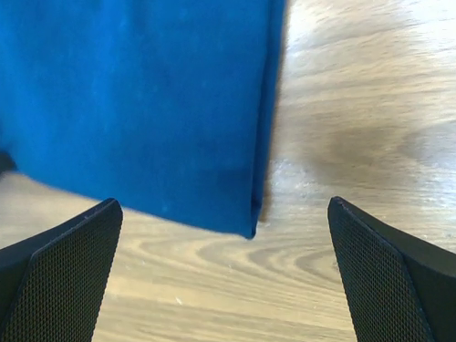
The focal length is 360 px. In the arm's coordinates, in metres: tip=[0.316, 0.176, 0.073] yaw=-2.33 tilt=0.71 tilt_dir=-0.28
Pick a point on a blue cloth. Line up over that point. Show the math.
Blue cloth: pixel (123, 54)
Where the gripper would land: (258, 174)
Offset right in the image ≈ -0.074 m
Offset up in the image ≈ 0.063 m
Image right, in the arm's axes = (cos(yaw), sin(yaw)) = (cos(-2.33), sin(-2.33)) = (-0.688, -0.725)
Image up, in the arm's axes = (-sin(yaw), cos(yaw)) = (0.725, -0.688)
Move = offset right × image right + offset up × image up = -0.074 × (-0.688, -0.725) + 0.063 × (0.725, -0.688) = (0.097, 0.010) m
Target = tip + move = (0.316, 0.176) + (0.097, 0.010) = (0.413, 0.186) m
Distance to move = √(0.097² + 0.010²) = 0.098 m
Lined up to begin with (within 0.02 m)? 0.098 ≥ 0.02, so no
